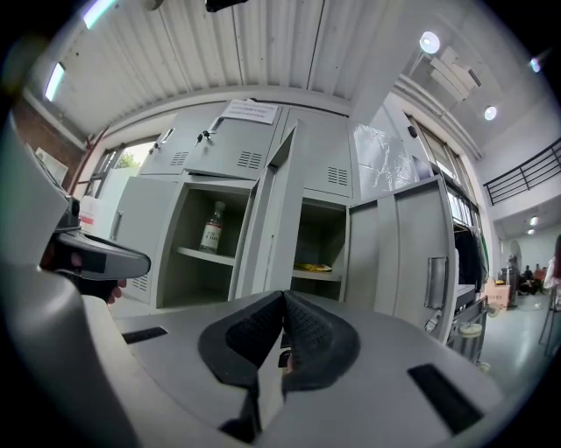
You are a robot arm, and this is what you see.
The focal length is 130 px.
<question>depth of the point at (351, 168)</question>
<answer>41.7 centimetres</answer>
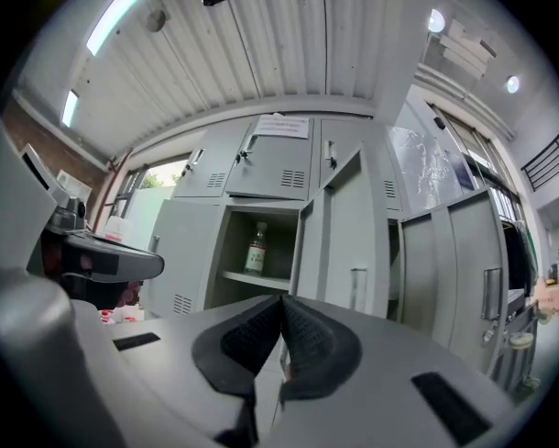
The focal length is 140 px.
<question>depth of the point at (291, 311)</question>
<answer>9.0 centimetres</answer>
